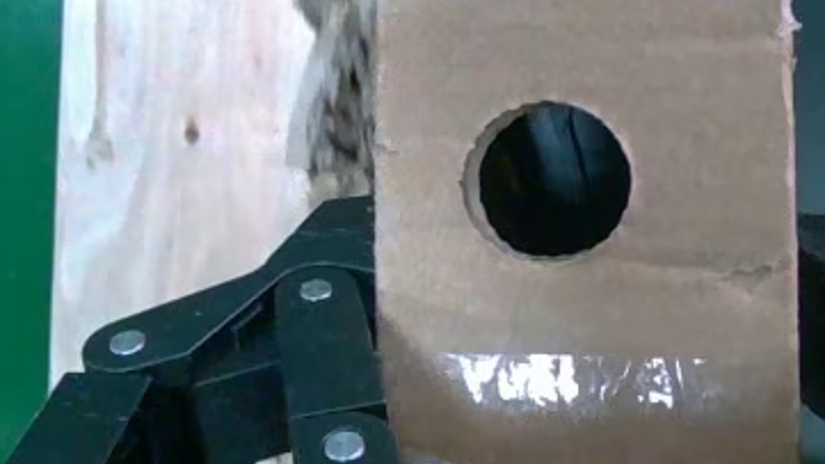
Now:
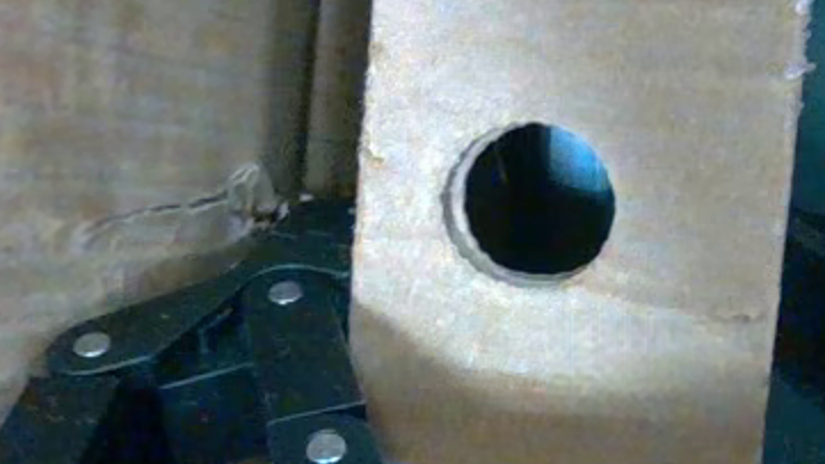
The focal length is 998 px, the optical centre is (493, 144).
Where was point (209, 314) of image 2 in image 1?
on the gripper
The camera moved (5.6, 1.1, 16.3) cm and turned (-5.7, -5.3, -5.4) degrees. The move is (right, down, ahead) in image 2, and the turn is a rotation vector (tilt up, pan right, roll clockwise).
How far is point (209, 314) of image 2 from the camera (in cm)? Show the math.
In image 1: it moves with the camera, so can't triangulate
Depth ≈ 12.1 cm
